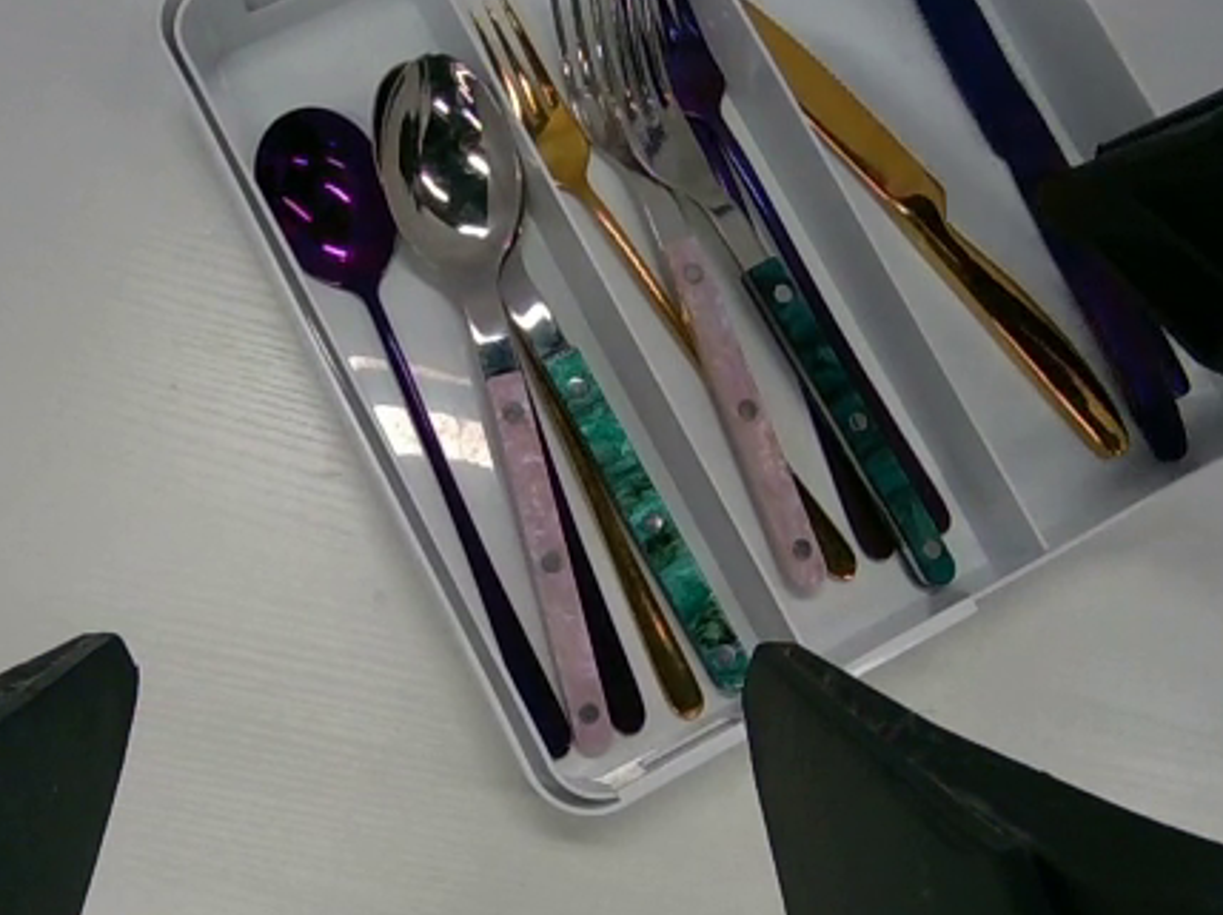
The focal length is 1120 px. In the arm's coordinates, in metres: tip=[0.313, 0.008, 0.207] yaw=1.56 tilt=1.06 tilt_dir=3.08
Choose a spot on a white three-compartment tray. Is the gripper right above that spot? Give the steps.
White three-compartment tray: pixel (303, 21)
Going straight down, the gripper lands at: (407, 703)
Gap right in the picture ~ -0.037 m
Gap up in the picture ~ 0.216 m
Picture right, in the arm's axes = (cos(yaw), sin(yaw)) = (cos(1.56), sin(1.56)) = (0.011, 1.000)
Picture up, in the arm's axes = (-sin(yaw), cos(yaw)) = (-1.000, 0.011)
Move = gap right * picture right + gap up * picture up = -0.037 * (0.011, 1.000) + 0.216 * (-1.000, 0.011) = (-0.216, -0.035) m
Goal = tip + move = (0.313, 0.008) + (-0.216, -0.035) = (0.097, -0.027) m
Distance to move = sqrt((-0.216)**2 + (-0.035)**2) = 0.219 m
Lined up (within 0.02 m)? 0.219 >= 0.02, so no
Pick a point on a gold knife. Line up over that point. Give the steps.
Gold knife: pixel (910, 192)
Going straight down, the gripper lands at: (407, 703)
Gap right in the picture ~ 0.161 m
Gap up in the picture ~ 0.166 m
Picture right, in the arm's axes = (cos(yaw), sin(yaw)) = (cos(1.56), sin(1.56)) = (0.011, 1.000)
Picture up, in the arm's axes = (-sin(yaw), cos(yaw)) = (-1.000, 0.011)
Move = gap right * picture right + gap up * picture up = 0.161 * (0.011, 1.000) + 0.166 * (-1.000, 0.011) = (-0.164, 0.163) m
Goal = tip + move = (0.313, 0.008) + (-0.164, 0.163) = (0.149, 0.171) m
Distance to move = sqrt((-0.164)**2 + 0.163**2) = 0.231 m
Already lined up (within 0.02 m)? 0.231 >= 0.02, so no
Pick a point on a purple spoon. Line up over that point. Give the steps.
Purple spoon: pixel (315, 161)
Going straight down, the gripper lands at: (407, 703)
Gap right in the picture ~ -0.031 m
Gap up in the picture ~ 0.158 m
Picture right, in the arm's axes = (cos(yaw), sin(yaw)) = (cos(1.56), sin(1.56)) = (0.011, 1.000)
Picture up, in the arm's axes = (-sin(yaw), cos(yaw)) = (-1.000, 0.011)
Move = gap right * picture right + gap up * picture up = -0.031 * (0.011, 1.000) + 0.158 * (-1.000, 0.011) = (-0.158, -0.029) m
Goal = tip + move = (0.313, 0.008) + (-0.158, -0.029) = (0.155, -0.021) m
Distance to move = sqrt((-0.158)**2 + (-0.029)**2) = 0.161 m
Already lined up (within 0.02 m)? 0.161 >= 0.02, so no
